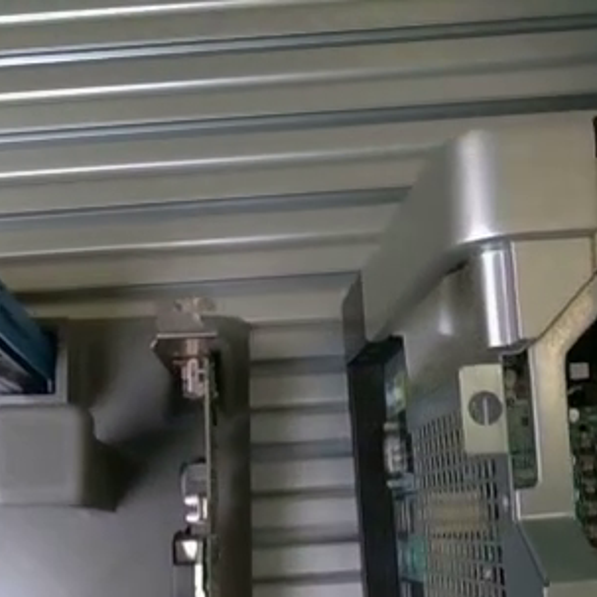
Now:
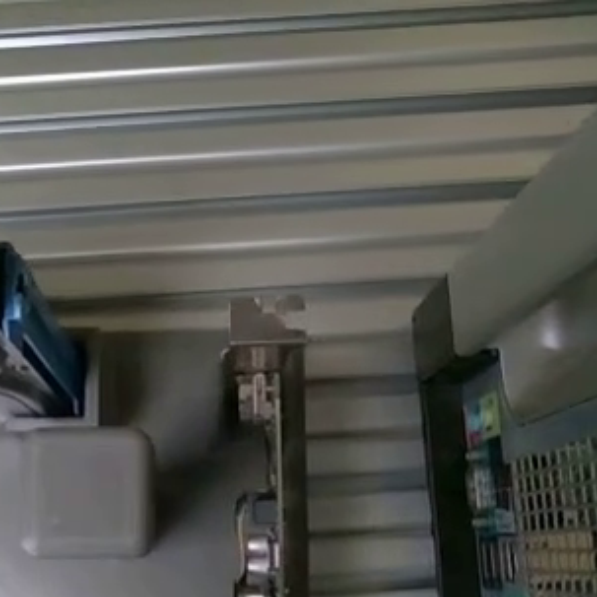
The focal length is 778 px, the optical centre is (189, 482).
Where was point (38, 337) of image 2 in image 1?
[9, 330]
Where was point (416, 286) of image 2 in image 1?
[346, 279]
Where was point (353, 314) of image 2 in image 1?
[294, 302]
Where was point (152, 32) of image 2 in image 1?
[120, 52]
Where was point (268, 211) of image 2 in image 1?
[221, 212]
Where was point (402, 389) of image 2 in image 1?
[337, 368]
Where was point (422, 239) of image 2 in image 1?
[355, 236]
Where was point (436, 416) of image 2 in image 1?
[360, 393]
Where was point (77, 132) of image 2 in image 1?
[54, 143]
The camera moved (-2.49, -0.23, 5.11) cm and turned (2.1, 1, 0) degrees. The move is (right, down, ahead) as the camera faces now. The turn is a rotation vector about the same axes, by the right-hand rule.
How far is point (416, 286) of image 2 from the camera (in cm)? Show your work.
Same point in image 1: (346, 279)
Lens distortion: small
Corrected for the turn = (346, 279) rotated by (-2.1, -1, 0) degrees = (331, 310)
Parallax in x = 331 - 416 = -85 px
Pixels from centre = 331 - 189 = 142 px
Depth = (focal length · move right - pixels from centre · move ahead) / parallax = (778 · (-2.49) - 142 · 5.11) / (-85) = (-1937.22 - 725.62) / (-85) = -2662.84 / (-85) = 31.3 cm
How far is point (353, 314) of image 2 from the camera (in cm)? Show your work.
Same point in image 1: (294, 302)
Lens distortion: small
Corrected for the turn = (294, 302) rotated by (-2.1, -1, 0) degrees = (279, 332)
Parallax in x = 279 - 353 = -74 px
Pixels from centre = 279 - 189 = 90 px
Depth = (focal length · move right - pixels from centre · move ahead) / parallax = (778 · (-2.49) - 90 · 5.11) / (-74) = (-1937.22 - 459.9) / (-74) = -2397.12 / (-74) = 32.4 cm
